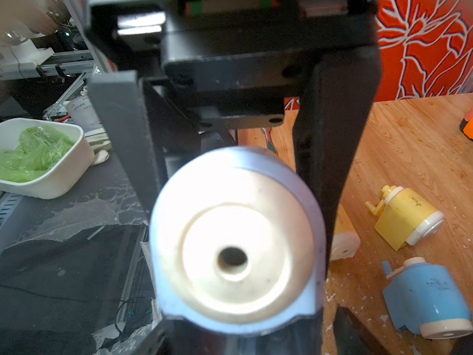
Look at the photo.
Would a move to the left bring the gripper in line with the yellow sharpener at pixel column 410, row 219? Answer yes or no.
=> no
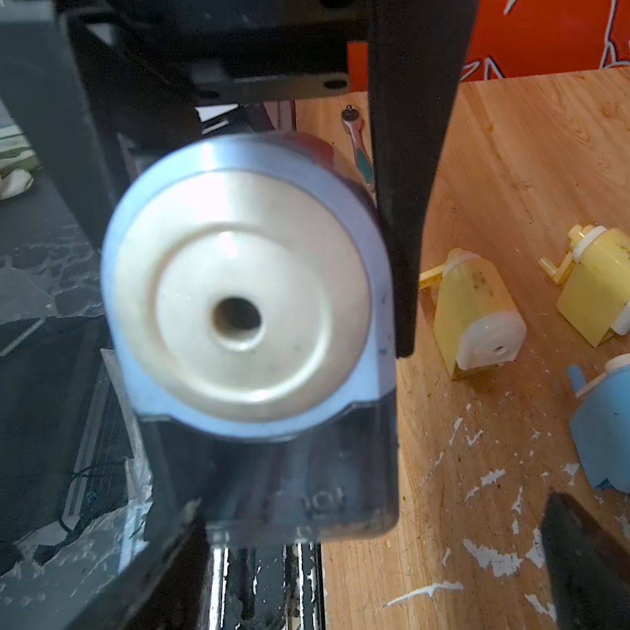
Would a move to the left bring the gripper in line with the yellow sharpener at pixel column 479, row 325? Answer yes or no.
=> no
